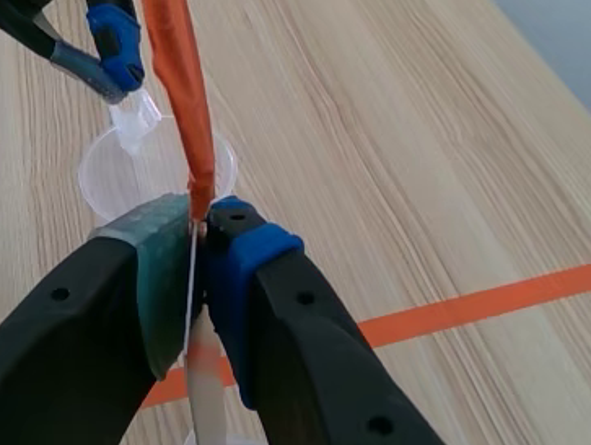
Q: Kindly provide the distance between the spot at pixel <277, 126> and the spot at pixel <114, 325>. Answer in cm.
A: Looks like 45.5 cm.
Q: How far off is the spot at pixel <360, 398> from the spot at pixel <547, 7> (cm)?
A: 111.9 cm
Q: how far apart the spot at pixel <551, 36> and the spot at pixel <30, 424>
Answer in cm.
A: About 115.3 cm apart.
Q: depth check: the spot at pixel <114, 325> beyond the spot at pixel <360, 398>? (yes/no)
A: yes
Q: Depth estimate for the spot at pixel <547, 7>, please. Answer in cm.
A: Roughly 104.7 cm from the viewpoint.
